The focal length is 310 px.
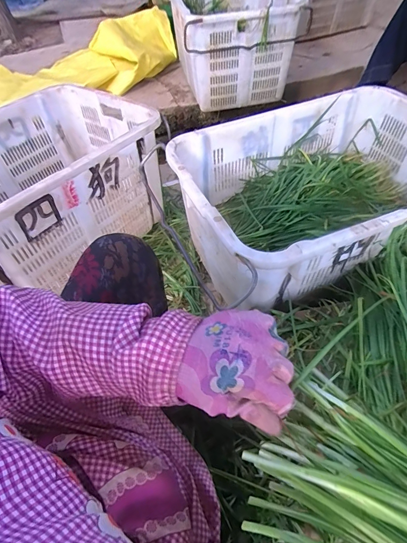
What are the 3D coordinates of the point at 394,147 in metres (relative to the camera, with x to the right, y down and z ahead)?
(0.548, -0.352, 0.901)

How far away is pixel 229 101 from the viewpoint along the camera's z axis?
1.408 meters

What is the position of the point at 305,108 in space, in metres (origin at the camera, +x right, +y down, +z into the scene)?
(0.276, -0.437, 0.860)

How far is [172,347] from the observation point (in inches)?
9.77

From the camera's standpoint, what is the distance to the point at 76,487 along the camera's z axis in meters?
0.232

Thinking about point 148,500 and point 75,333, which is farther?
point 148,500

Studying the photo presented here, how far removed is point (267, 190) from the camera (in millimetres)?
891

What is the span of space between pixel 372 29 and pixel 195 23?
1.375 m

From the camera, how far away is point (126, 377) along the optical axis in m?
0.256

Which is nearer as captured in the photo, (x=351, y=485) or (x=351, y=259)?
(x=351, y=485)

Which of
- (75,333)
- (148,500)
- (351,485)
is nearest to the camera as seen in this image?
(351,485)

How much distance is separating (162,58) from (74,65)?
16.86 inches

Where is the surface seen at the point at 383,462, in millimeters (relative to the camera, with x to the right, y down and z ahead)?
(127, 135, 210)

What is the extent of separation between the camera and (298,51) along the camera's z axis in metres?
1.787

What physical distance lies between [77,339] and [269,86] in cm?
147.2

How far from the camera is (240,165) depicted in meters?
0.905

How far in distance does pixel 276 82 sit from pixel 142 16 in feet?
2.827

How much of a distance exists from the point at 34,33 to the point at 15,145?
142.3cm

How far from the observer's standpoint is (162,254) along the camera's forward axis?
3.214ft

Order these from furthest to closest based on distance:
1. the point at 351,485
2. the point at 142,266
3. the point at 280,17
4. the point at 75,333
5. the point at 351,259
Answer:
1. the point at 280,17
2. the point at 351,259
3. the point at 142,266
4. the point at 75,333
5. the point at 351,485

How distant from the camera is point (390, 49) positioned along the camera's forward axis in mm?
1200

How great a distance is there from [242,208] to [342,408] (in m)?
0.708

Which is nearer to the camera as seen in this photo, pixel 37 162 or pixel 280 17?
pixel 37 162
